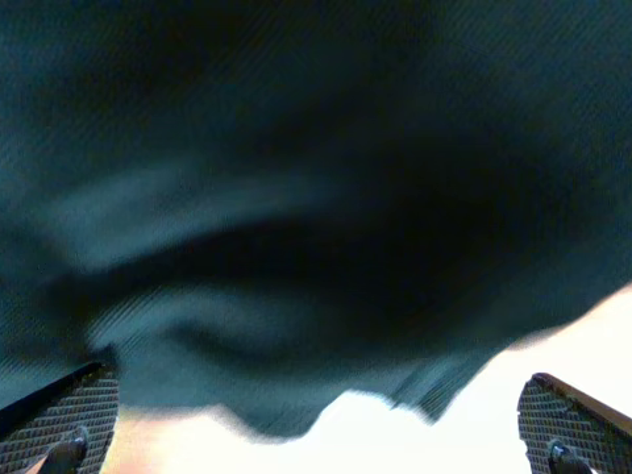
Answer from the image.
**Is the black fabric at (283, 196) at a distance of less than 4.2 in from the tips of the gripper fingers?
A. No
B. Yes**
B

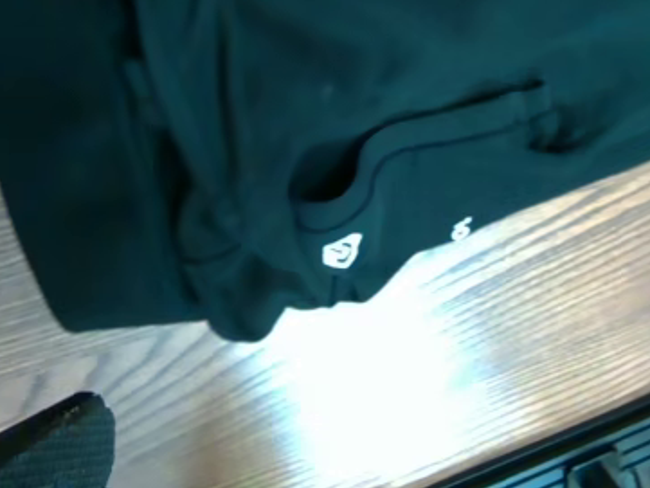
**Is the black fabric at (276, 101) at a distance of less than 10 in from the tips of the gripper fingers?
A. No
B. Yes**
B

